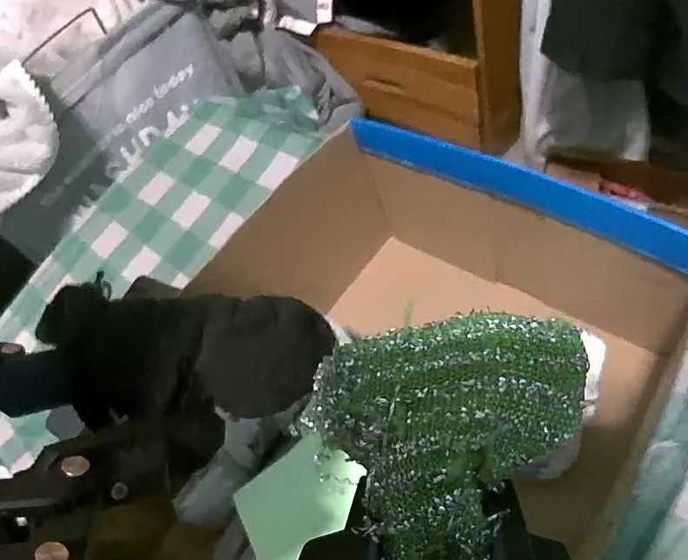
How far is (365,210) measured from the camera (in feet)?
1.18

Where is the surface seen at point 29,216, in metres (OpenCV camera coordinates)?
(-0.346, -0.081, 0.513)

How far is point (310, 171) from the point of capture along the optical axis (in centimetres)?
31.0

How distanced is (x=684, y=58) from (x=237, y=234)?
1.451 ft

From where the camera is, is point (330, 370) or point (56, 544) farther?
point (330, 370)

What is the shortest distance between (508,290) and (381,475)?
0.26 meters

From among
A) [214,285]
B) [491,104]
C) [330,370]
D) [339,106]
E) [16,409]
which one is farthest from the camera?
[339,106]

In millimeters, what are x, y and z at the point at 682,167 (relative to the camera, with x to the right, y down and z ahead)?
(477, -182, 656)

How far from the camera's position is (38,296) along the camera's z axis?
47.6 cm

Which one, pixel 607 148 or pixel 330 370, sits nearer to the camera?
pixel 330 370

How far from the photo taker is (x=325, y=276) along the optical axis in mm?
356

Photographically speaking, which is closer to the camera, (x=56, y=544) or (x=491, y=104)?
(x=56, y=544)

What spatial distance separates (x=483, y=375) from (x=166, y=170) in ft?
1.60

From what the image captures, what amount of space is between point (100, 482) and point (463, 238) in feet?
0.89

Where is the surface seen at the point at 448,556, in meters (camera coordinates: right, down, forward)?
(0.019, 0.053, 0.091)

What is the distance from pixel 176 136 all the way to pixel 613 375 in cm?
47.7

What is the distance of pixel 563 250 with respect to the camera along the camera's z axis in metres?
0.27

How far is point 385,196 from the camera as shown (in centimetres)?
35.9

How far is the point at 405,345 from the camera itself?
10.8 cm

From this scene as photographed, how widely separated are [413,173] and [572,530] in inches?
8.75

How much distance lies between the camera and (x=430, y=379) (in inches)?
4.06

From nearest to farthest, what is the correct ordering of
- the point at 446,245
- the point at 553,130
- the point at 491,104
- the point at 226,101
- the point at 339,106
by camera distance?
1. the point at 446,245
2. the point at 226,101
3. the point at 553,130
4. the point at 491,104
5. the point at 339,106

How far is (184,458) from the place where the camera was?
0.437 feet
